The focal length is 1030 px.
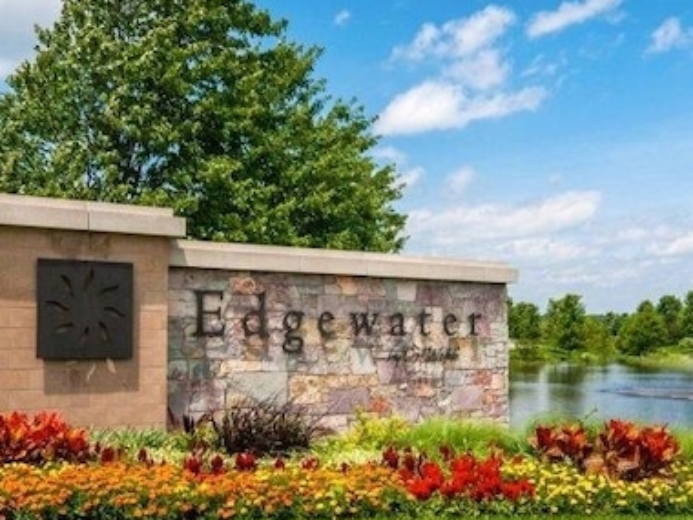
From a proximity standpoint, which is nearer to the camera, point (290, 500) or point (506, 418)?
point (290, 500)

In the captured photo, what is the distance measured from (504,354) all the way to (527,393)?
19032 millimetres

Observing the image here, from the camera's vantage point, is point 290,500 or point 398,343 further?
point 398,343

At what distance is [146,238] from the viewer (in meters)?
11.2

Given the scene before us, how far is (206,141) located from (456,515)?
44.3 ft

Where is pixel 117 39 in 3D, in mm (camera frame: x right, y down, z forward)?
(-4381, -4224, 19543)

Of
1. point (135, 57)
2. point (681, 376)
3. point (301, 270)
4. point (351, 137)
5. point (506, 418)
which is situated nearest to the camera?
point (301, 270)

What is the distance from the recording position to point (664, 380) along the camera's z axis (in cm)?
4210

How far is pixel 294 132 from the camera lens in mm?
21832

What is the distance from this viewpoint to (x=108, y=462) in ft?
26.6

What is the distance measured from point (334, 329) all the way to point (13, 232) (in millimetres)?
4291

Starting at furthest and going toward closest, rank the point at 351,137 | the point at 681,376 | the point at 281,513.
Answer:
the point at 681,376 → the point at 351,137 → the point at 281,513

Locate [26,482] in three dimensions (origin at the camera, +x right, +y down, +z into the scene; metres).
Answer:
(-2.23, 1.55, 7.10)

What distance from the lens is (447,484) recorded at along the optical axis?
7586 millimetres

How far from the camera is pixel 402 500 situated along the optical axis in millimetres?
7461

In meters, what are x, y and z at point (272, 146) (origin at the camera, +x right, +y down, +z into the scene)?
(-1.45, -2.21, 20.12)

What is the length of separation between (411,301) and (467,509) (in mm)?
6351

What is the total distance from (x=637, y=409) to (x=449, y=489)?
20.6 m

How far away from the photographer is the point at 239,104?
1993cm

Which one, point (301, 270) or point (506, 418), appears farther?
point (506, 418)

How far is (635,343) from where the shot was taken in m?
68.8

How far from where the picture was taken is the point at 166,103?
1924 cm

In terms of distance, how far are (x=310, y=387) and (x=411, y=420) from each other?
1.72m
